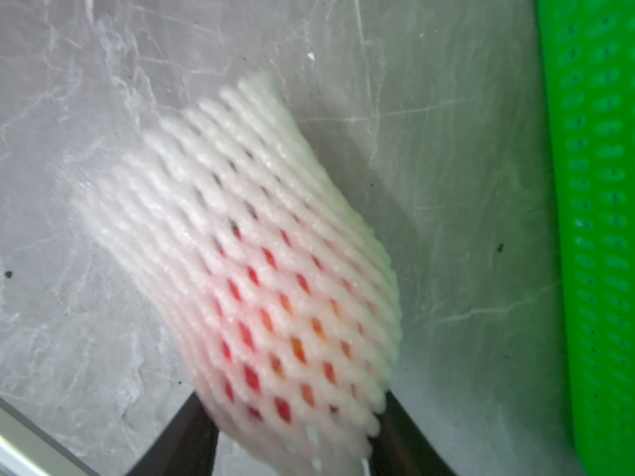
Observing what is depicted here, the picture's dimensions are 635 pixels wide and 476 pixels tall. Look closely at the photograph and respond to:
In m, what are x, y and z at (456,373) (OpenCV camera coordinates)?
(0.071, 0.065, 0.147)

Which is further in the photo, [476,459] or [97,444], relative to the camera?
[476,459]

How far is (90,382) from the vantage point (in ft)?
0.387

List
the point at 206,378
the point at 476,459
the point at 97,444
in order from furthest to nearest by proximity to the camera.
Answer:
the point at 476,459 > the point at 97,444 > the point at 206,378

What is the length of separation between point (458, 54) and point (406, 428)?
0.134 m

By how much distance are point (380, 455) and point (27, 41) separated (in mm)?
182

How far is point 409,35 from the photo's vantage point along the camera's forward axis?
0.379 ft

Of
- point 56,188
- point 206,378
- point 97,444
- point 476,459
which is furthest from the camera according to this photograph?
point 476,459

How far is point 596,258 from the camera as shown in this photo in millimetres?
113

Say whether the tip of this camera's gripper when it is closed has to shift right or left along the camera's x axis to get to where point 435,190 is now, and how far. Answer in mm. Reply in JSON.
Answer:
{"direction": "right", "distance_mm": 63}

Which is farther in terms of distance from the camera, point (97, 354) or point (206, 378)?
point (97, 354)

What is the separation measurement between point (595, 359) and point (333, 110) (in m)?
0.148

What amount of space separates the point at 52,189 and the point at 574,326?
23.6 cm

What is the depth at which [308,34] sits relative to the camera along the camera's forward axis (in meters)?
0.109

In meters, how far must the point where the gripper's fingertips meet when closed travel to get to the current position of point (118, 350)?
0.088

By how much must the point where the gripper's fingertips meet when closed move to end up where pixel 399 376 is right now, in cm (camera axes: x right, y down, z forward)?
(5.0, 1.7, 4.6)

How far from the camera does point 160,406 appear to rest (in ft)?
0.411

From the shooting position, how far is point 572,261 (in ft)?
0.413

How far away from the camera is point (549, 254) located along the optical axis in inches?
5.59

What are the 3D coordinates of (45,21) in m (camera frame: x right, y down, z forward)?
(-0.107, -0.079, 0.093)

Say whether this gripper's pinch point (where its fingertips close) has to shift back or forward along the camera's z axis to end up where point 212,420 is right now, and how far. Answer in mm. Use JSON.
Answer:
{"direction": "back", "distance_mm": 17}

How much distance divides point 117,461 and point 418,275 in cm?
17.3

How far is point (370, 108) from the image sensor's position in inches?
4.65

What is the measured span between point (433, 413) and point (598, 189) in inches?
4.63

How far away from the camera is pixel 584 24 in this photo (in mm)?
96

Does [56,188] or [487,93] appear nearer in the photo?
[56,188]

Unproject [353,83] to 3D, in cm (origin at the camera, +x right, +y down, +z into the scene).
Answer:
(1.5, -6.2, 11.5)
